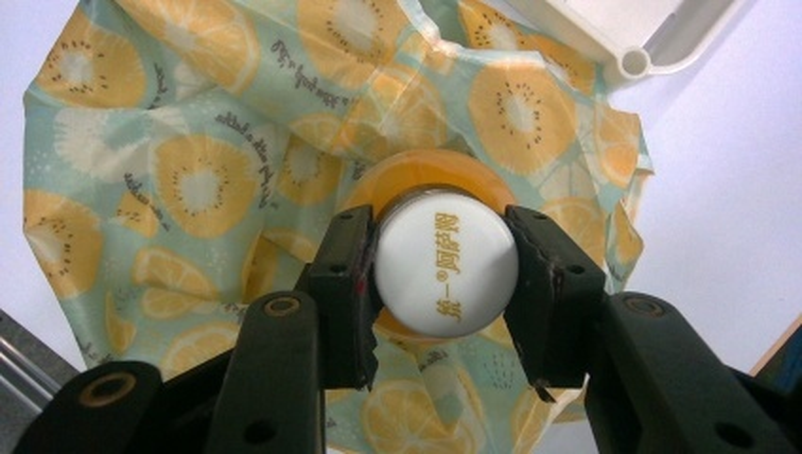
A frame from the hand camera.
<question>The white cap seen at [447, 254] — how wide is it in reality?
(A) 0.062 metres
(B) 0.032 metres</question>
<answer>B</answer>
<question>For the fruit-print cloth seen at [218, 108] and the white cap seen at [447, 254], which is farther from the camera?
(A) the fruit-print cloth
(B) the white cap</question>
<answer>A</answer>
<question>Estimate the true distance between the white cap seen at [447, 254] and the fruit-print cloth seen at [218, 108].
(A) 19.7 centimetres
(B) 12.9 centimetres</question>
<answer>B</answer>
